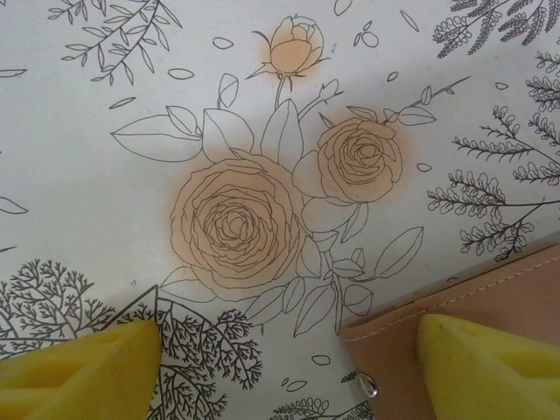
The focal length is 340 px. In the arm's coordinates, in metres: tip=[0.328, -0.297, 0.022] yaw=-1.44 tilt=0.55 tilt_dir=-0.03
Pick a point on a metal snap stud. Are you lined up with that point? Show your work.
Metal snap stud: pixel (368, 385)
Spot straight below the gripper: (287, 330)
Offset right in the picture ≈ 0.023 m
Offset up in the picture ≈ -0.016 m
Picture right, in the arm's axes = (cos(yaw), sin(yaw)) = (cos(-1.44), sin(-1.44)) = (0.130, -0.991)
Picture up, in the arm's axes = (-sin(yaw), cos(yaw)) = (0.991, 0.130)
Move = offset right · picture right + offset up · picture up = 0.023 · (0.130, -0.991) + (-0.016) · (0.991, 0.130) = (-0.013, -0.025) m
Goal = tip + move = (0.328, -0.297) + (-0.013, -0.025) = (0.315, -0.322) m
Length of the move = √((-0.013)² + (-0.025)²) = 0.028 m
Lined up (within 0.02 m)? 0.028 ≥ 0.02, so no
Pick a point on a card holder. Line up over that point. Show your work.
Card holder: pixel (514, 297)
Spot straight below the gripper: (287, 330)
Offset right in the picture ≈ 0.064 m
Offset up in the picture ≈ 0.009 m
Picture right, in the arm's axes = (cos(yaw), sin(yaw)) = (cos(-1.44), sin(-1.44)) = (0.130, -0.991)
Picture up, in the arm's axes = (-sin(yaw), cos(yaw)) = (0.991, 0.130)
Move = offset right · picture right + offset up · picture up = 0.064 · (0.130, -0.991) + 0.009 · (0.991, 0.130) = (0.017, -0.062) m
Goal = tip + move = (0.328, -0.297) + (0.017, -0.062) = (0.345, -0.359) m
Length of the move = √(0.017² + (-0.062)²) = 0.064 m
Already lined up (within 0.02 m)? 0.064 ≥ 0.02, so no
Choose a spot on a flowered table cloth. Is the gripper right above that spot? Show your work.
Flowered table cloth: pixel (246, 174)
Spot straight below the gripper: (287, 330)
Offset right in the picture ≈ -0.011 m
Offset up in the picture ≈ 0.045 m
Picture right, in the arm's axes = (cos(yaw), sin(yaw)) = (cos(-1.44), sin(-1.44)) = (0.130, -0.991)
Picture up, in the arm's axes = (-sin(yaw), cos(yaw)) = (0.991, 0.130)
Move = offset right · picture right + offset up · picture up = -0.011 · (0.130, -0.991) + 0.045 · (0.991, 0.130) = (0.043, 0.017) m
Goal = tip + move = (0.328, -0.297) + (0.043, 0.017) = (0.371, -0.280) m
Length of the move = √(0.043² + 0.017²) = 0.046 m
Lined up (within 0.02 m)? 0.046 ≥ 0.02, so no
